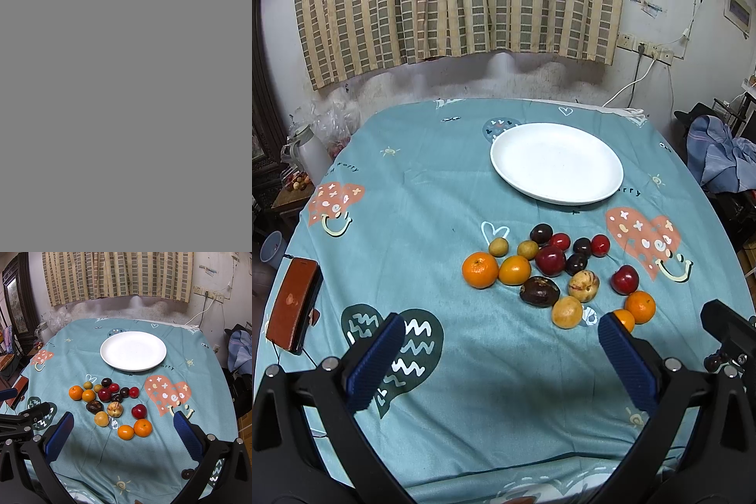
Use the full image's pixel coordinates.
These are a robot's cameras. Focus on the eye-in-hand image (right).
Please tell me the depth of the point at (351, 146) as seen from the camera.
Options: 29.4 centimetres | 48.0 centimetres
48.0 centimetres
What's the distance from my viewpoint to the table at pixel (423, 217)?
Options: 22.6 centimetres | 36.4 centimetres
36.4 centimetres
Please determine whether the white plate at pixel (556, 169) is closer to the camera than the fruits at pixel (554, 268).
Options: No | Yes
No
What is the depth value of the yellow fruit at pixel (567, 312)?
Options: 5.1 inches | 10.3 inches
10.3 inches
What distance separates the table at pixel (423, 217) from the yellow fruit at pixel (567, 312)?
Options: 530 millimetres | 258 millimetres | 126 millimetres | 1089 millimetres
258 millimetres
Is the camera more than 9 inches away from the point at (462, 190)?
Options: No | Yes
Yes
